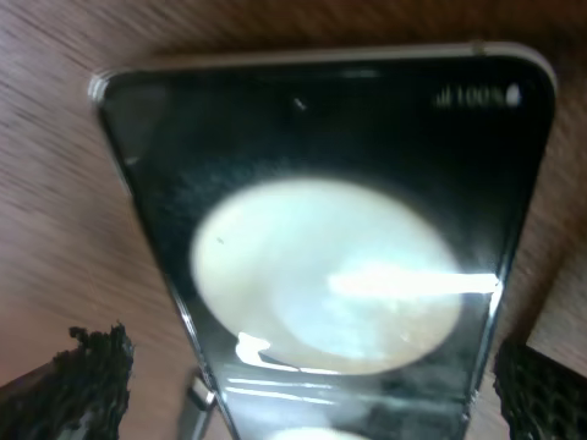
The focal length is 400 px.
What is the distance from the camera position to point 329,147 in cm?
6.3

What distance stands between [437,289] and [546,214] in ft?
0.080

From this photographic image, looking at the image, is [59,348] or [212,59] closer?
[212,59]

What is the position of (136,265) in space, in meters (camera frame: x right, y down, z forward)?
(-0.039, 0.012, 0.103)

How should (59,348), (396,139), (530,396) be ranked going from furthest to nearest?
(59,348) → (530,396) → (396,139)

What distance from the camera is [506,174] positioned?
60 millimetres

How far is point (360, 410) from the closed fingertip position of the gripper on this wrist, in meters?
0.024

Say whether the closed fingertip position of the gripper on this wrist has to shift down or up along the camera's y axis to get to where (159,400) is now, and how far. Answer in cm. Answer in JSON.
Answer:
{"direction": "down", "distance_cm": 2.9}

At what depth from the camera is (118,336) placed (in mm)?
93

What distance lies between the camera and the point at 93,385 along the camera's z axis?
0.083m

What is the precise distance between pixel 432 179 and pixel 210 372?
0.079 meters

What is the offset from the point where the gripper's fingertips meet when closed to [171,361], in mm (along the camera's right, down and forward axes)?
(-43, 10, 30)

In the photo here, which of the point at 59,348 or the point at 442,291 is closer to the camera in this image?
the point at 442,291

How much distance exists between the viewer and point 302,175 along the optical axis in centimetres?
6.7

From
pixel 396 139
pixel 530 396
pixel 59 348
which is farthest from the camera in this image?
pixel 59 348

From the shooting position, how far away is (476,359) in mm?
87

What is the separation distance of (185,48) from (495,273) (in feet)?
0.225

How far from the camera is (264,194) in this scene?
71 millimetres

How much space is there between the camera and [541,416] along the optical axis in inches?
3.12

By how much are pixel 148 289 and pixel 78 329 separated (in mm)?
36

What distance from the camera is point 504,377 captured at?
3.73 inches

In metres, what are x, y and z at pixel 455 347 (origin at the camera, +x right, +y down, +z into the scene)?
(0.036, 0.028, 0.085)

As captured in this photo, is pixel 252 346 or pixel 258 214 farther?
pixel 252 346

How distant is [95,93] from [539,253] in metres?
0.091

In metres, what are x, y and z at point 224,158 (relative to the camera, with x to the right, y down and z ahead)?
(-0.012, -0.010, 0.068)

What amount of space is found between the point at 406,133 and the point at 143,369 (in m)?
0.115

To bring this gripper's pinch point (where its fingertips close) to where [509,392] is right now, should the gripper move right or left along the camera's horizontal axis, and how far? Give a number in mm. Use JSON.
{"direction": "right", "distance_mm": 46}
